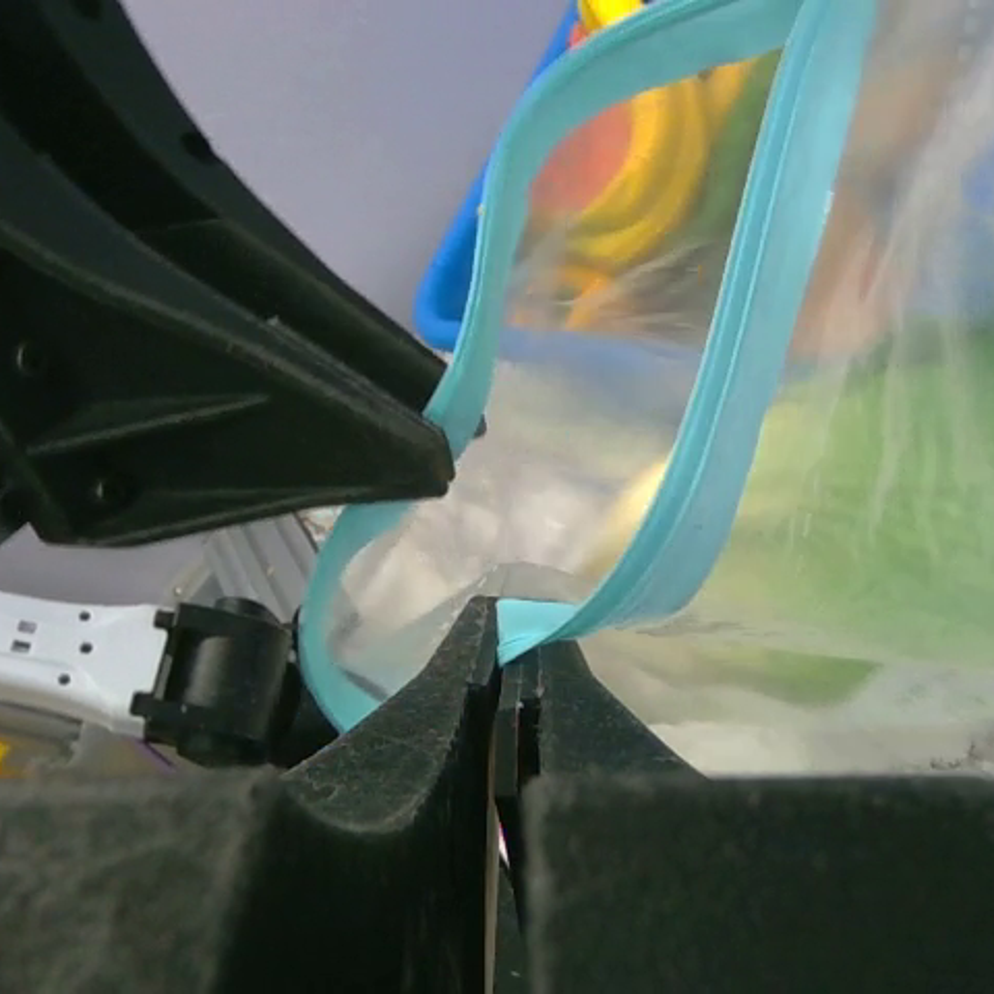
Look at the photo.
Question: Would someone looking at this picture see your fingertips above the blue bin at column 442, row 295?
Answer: no

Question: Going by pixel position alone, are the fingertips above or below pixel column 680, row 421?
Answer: below

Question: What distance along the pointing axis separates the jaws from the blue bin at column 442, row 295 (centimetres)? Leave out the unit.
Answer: 35

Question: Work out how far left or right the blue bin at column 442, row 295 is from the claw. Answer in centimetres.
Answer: left: 5

